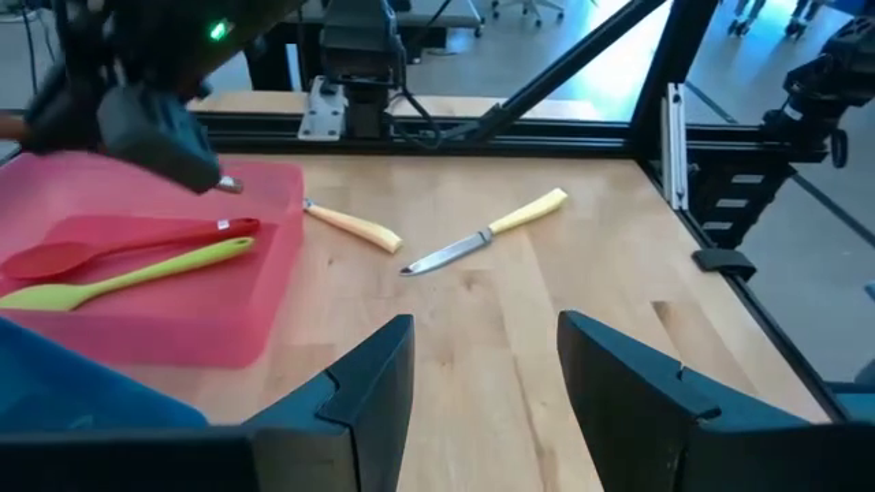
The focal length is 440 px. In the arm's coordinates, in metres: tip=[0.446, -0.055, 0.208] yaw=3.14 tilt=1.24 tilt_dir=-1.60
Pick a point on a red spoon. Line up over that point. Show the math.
Red spoon: at (123, 249)
Going straight down, the gripper lands: below the image
Gap right in the image ≈ -0.284 m
Gap up in the image ≈ 0.234 m
Image right, in the arm's axes = (cos(yaw), sin(yaw)) = (cos(3.14), sin(3.14)) = (-1.000, 0.002)
Image up, in the arm's axes = (-sin(yaw), cos(yaw)) = (-0.002, -1.000)
Move = gap right · image right + gap up · image up = -0.284 · (-1.000, 0.002) + 0.234 · (-0.002, -1.000) = (0.284, -0.235) m
New position = tip + move = (0.446, -0.055) + (0.284, -0.235) = (0.730, -0.290) m
Distance to move = √(0.284² + (-0.235)²) = 0.369 m
Lined up before the move (within 0.02 m)? 0.369 ≥ 0.02, so no
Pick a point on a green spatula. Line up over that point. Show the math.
Green spatula: at (137, 276)
Going straight down, the gripper lands: below the image
Gap right in the image ≈ -0.255 m
Gap up in the image ≈ 0.201 m
Image right, in the arm's axes = (cos(yaw), sin(yaw)) = (cos(3.14), sin(3.14)) = (-1.000, 0.002)
Image up, in the arm's axes = (-sin(yaw), cos(yaw)) = (-0.002, -1.000)
Move = gap right · image right + gap up · image up = -0.255 · (-1.000, 0.002) + 0.201 · (-0.002, -1.000) = (0.255, -0.202) m
New position = tip + move = (0.446, -0.055) + (0.255, -0.202) = (0.701, -0.257) m
Distance to move = √(0.255² + (-0.202)²) = 0.325 m
Lined up before the move (within 0.02 m)? 0.325 ≥ 0.02, so no
